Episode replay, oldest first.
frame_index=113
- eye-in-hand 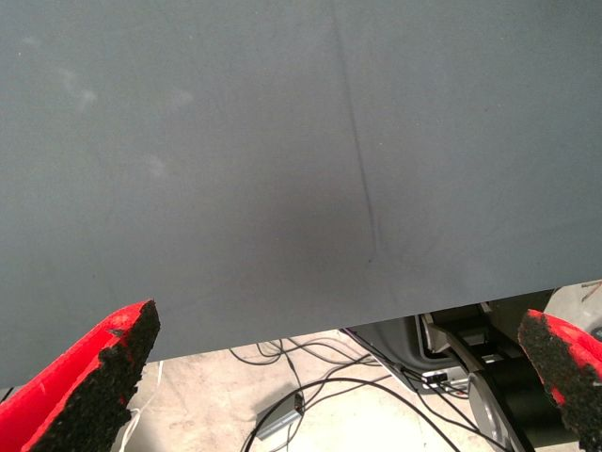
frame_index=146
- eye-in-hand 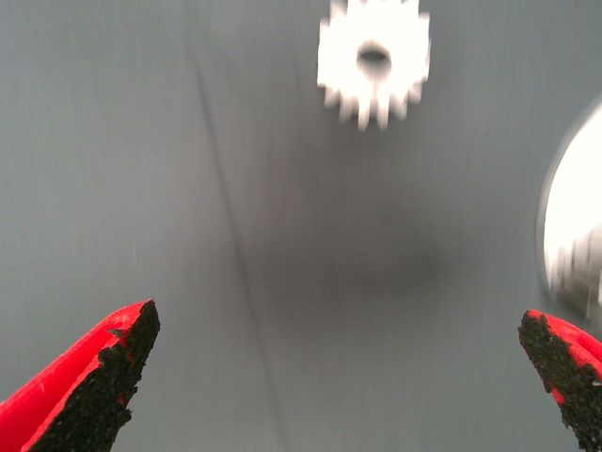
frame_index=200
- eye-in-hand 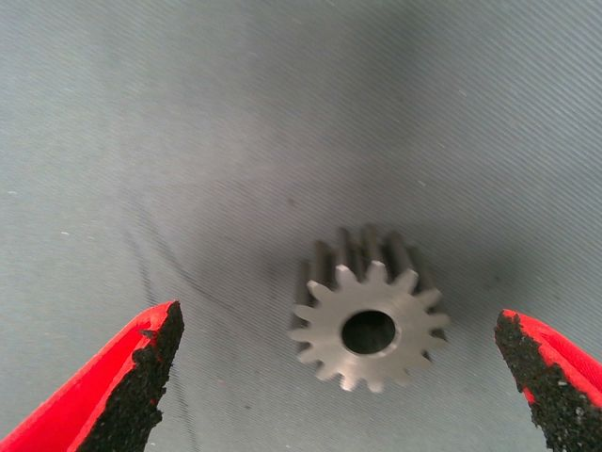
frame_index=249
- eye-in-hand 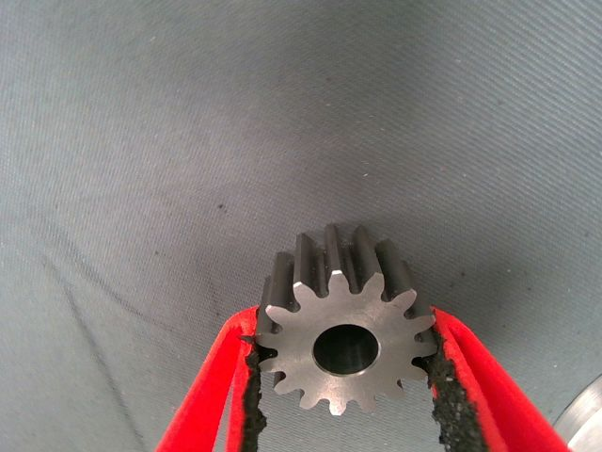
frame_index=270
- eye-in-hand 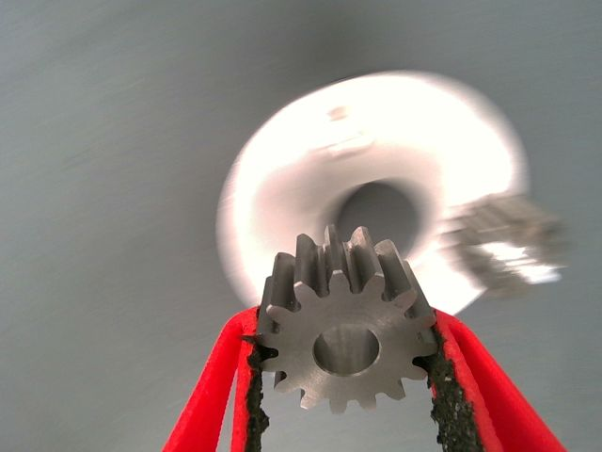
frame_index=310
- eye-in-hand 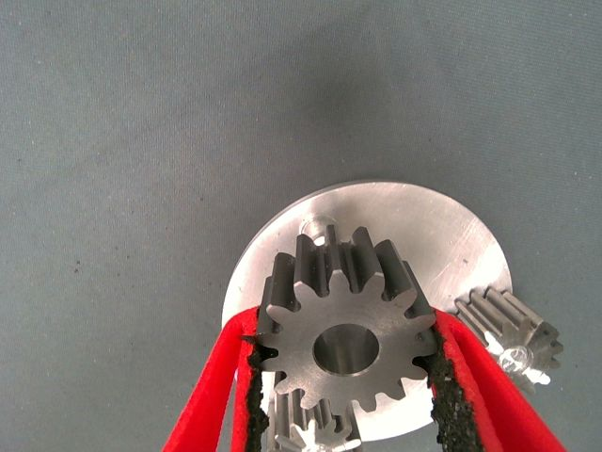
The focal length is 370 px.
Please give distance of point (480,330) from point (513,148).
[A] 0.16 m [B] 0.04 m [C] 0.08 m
[C]
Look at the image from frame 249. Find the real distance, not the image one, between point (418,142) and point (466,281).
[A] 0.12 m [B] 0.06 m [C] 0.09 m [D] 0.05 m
[D]
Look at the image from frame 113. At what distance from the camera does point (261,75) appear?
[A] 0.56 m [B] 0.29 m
[B]
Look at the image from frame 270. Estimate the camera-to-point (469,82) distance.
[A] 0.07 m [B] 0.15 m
[B]
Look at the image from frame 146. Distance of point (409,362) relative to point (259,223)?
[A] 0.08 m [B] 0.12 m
[B]
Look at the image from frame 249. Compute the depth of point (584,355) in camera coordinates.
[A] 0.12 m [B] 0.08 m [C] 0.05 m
[A]
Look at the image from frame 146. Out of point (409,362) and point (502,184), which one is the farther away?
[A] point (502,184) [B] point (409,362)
[B]
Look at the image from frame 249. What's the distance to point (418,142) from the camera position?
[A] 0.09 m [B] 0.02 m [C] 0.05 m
[A]
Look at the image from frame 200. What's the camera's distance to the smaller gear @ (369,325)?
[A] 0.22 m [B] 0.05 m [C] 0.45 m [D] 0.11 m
[D]
